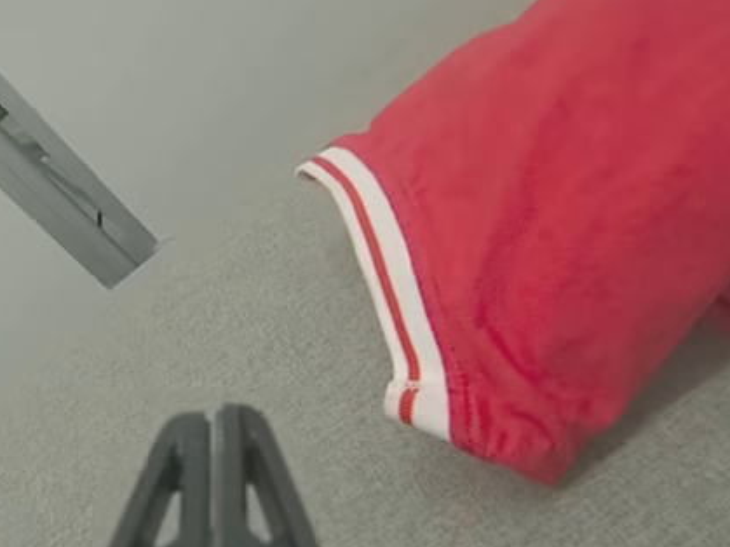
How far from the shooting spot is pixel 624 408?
223mm

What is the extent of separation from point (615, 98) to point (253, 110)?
56.0 centimetres

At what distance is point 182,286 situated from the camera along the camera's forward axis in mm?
416

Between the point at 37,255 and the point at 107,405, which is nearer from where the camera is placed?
the point at 107,405

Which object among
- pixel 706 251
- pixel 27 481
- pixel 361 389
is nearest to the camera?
pixel 706 251

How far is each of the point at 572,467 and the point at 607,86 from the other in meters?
0.098

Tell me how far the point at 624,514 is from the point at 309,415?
0.372 ft

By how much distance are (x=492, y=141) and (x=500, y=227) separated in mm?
30

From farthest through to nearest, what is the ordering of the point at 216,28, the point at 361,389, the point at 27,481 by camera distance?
1. the point at 216,28
2. the point at 27,481
3. the point at 361,389

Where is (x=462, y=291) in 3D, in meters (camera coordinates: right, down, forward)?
(0.024, 0.005, 0.232)

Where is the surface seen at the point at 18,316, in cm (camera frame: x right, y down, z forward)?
(-32.6, 3.8, 76.9)

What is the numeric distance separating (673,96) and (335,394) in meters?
0.135

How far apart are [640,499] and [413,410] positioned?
5.7cm

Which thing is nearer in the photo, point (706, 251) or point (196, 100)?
point (706, 251)

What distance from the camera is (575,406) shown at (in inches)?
8.58

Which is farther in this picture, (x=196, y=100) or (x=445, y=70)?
(x=196, y=100)

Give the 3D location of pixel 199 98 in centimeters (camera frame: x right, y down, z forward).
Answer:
(-14.4, -15.2, 74.4)

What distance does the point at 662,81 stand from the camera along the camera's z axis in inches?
9.06

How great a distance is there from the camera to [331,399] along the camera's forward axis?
29.3 centimetres

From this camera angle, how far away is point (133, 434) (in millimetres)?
342

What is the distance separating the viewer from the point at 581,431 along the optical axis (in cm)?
21.9

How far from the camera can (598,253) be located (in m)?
0.218

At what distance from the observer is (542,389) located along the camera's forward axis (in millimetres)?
218
